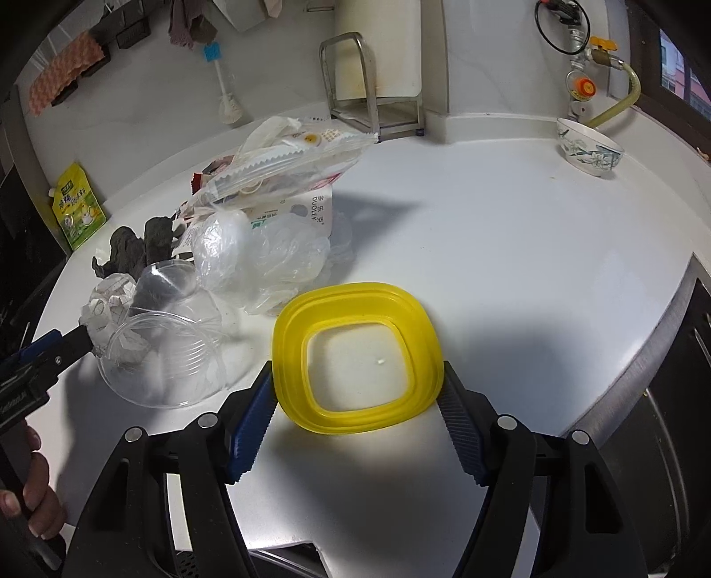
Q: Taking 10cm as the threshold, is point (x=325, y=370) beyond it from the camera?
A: yep
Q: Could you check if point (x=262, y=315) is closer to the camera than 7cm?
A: nope
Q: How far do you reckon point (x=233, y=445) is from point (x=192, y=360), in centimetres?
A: 11cm
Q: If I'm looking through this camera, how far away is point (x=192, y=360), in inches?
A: 6in
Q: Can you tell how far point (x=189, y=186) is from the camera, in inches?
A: 14in
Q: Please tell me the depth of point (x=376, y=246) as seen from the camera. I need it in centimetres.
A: 19cm
